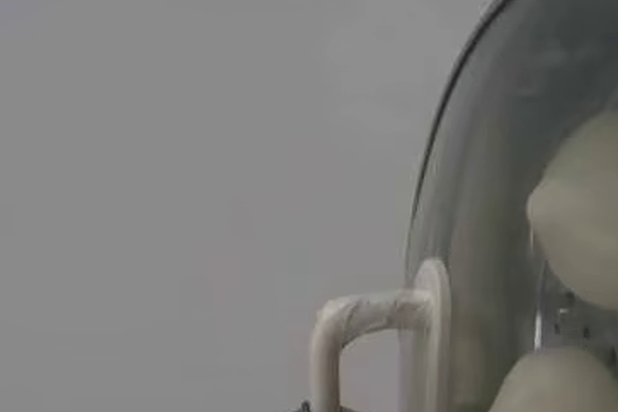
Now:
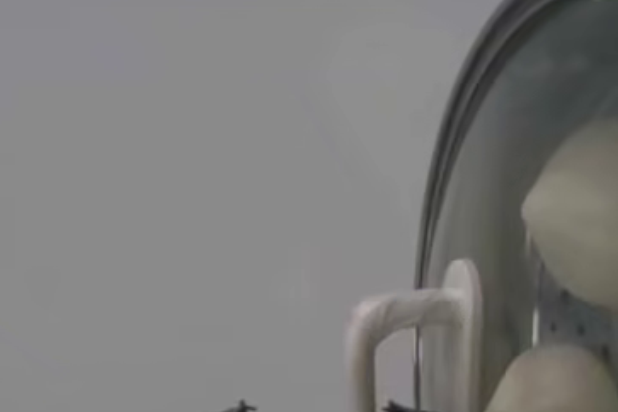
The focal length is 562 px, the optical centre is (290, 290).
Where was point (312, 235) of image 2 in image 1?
[310, 228]
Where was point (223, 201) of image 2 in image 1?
[219, 193]
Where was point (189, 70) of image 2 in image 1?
[183, 57]
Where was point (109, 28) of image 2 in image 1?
[100, 13]
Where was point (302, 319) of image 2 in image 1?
[299, 314]
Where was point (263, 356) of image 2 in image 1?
[259, 352]
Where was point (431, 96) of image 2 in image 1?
[433, 83]
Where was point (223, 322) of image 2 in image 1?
[219, 317]
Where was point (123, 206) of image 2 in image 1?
[116, 199]
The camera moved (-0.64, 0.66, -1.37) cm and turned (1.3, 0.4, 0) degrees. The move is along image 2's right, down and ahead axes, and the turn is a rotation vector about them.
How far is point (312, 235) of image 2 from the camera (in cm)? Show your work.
In image 1: (310, 228)
Lens distortion: small
Corrected for the turn = (310, 228) rotated by (-1.3, -0.4, 0) degrees = (306, 241)
Shift in x = 306 - 312 = -6 px, too small to triangulate
Depth by eye: about 54.8 cm
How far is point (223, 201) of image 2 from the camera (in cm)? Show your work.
In image 1: (219, 193)
Lens distortion: small
Corrected for the turn = (219, 193) rotated by (-1.3, -0.4, 0) degrees = (215, 206)
Shift in x = 215 - 223 = -8 px, too small to triangulate
Depth by eye: about 54.4 cm
